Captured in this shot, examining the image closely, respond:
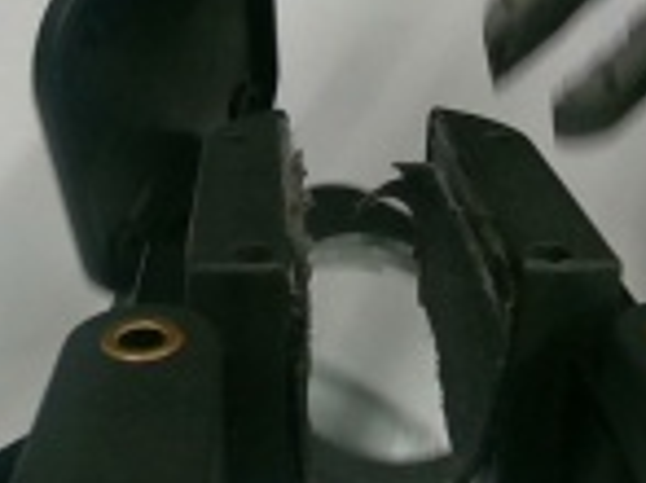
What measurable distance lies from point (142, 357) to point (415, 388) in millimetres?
242

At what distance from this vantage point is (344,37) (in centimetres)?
40.0

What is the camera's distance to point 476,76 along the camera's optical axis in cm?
40.4

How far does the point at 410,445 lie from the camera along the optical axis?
29.5cm

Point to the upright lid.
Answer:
(151,63)

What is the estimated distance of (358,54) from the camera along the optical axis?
0.395 metres

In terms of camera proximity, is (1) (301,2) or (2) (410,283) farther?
(1) (301,2)

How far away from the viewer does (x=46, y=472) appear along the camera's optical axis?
2.43 inches

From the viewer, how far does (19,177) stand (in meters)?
0.320

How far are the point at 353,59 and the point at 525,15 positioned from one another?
7.62 inches

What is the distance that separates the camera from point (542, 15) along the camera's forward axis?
0.670ft

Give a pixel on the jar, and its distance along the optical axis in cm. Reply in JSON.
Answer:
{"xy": [358, 423], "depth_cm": 29.7}

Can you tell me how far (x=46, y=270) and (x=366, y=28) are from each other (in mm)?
180

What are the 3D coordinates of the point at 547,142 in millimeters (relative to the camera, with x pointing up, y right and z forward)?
(40, 90, 388)

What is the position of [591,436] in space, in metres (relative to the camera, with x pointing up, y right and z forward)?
(-0.016, 0.022, 0.081)

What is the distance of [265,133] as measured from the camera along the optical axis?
0.107 meters

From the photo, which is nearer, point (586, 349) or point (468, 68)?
point (586, 349)
